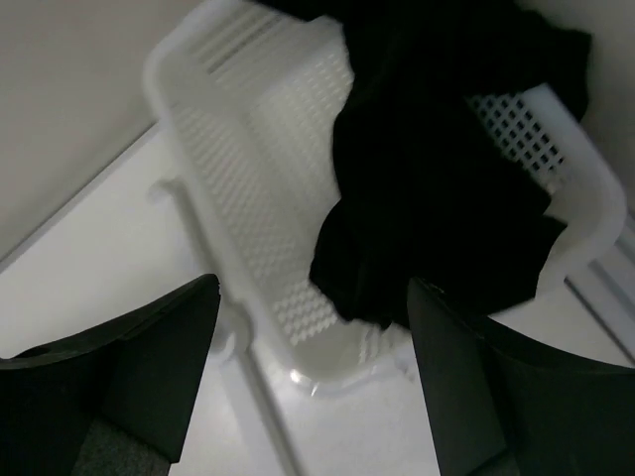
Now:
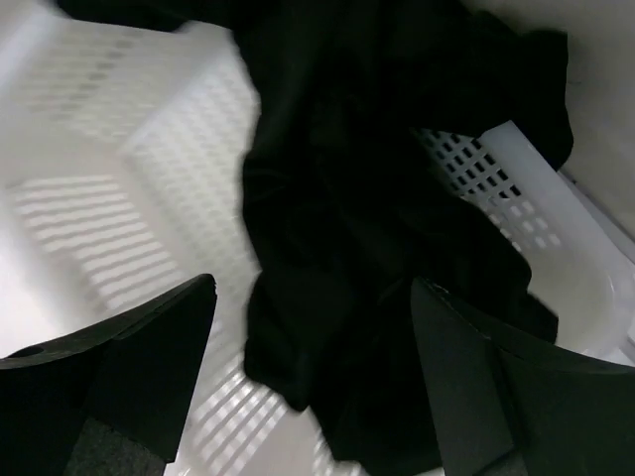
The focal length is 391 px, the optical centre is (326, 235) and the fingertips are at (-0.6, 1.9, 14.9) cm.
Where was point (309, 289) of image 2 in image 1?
[376, 215]
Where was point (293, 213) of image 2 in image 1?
[370, 159]
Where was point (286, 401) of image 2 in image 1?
[337, 310]
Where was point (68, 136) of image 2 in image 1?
[211, 86]
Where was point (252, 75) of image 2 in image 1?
[351, 61]
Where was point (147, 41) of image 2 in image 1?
[284, 25]
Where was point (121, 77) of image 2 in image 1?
[257, 50]
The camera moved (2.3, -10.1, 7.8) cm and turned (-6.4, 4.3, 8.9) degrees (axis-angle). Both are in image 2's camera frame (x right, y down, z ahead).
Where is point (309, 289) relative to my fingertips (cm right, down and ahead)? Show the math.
Match in image 1: (376, 215)
Lens distortion: small
With the camera's turn undone = (376, 215) rotated by (6.4, -4.3, -8.9) degrees = (340, 166)
Parallax in y = 166 − 289 = -123 px
Pixels from centre = 166 − 235 = -69 px
Depth = (focal length × move down − pixels from centre × move ahead) / parallax = (391 × (-10.1) − (-69) × 7.8) / (-123) = (-3949.1 − (-538.2)) / (-123) = -3410.9 / (-123) = 27.7 cm
Right of the camera = (x − centre x) × depth / focal length = (309 − 326) × 27.7 / 391 = -1.2 cm
Down from the camera = (y − centre y) × depth / focal length = (289 − 235) × 27.7 / 391 = 3.8 cm
Offset = (right, down, depth) − fingertips = (-1.2, 3.8, 27.7) − (-0.6, 1.9, 14.9) = (-0.6, 1.9, 12.8) cm
If I closed now, would that point be between the fingertips? no
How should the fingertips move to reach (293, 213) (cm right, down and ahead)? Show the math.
Match in image 1: (370, 159)
Lens distortion: small
With the camera's turn undone = (370, 159) rotated by (6.4, -4.3, -8.9) degrees = (325, 109)
Parallax in y = 109 − 213 = -104 px
Pixels from centre = 109 − 235 = -126 px
Depth = (focal length × move down − pixels from centre × move ahead) / parallax = (391 × (-10.1) − (-126) × 7.8) / (-104) = (-3949.1 − (-982.8)) / (-104) = -2966.3 / (-104) = 28.5 cm
Right of the camera = (x − centre x) × depth / focal length = (293 − 326) × 28.5 / 391 = -2.4 cm
Down from the camera = (y − centre y) × depth / focal length = (213 − 235) × 28.5 / 391 = -1.6 cm
Offset = (right, down, depth) − fingertips = (-2.4, -1.6, 28.5) − (-0.6, 1.9, 14.9) = (-1.8, -3.5, 13.6) cm
If I closed now, would that point be between the fingertips? no
